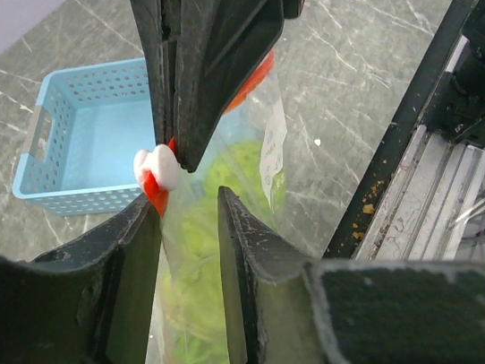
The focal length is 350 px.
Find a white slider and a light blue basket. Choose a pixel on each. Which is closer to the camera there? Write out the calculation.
White slider: pixel (161, 162), depth ≈ 11.4 cm
Light blue basket: pixel (91, 124), depth ≈ 56.2 cm
Comparison: 11.4 < 56.2
Answer: white slider
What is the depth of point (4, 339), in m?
0.04
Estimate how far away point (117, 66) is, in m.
0.51
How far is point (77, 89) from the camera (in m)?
0.55
